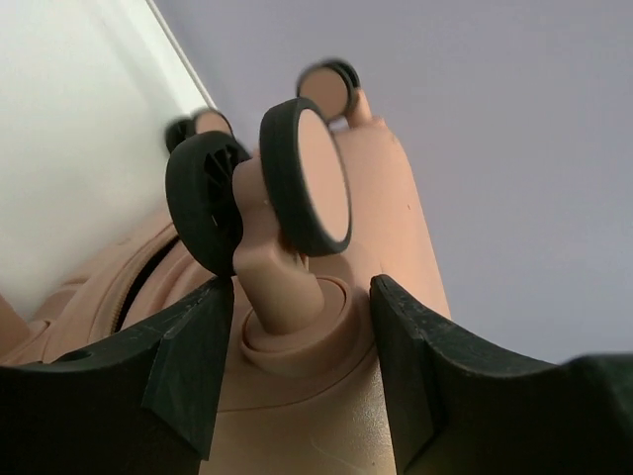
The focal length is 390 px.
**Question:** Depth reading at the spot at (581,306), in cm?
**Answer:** 70.0 centimeters

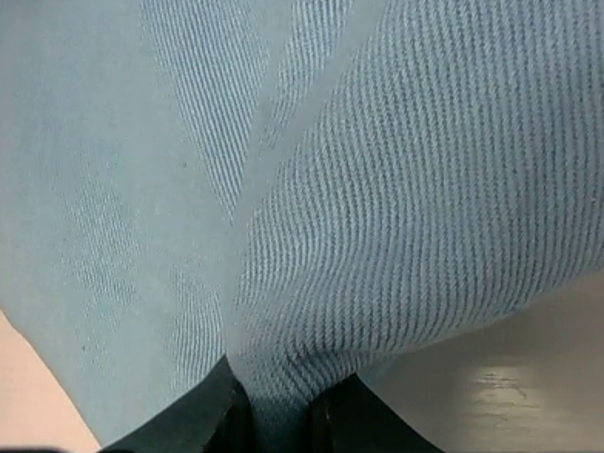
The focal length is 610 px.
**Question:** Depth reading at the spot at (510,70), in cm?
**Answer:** 8.7 centimeters

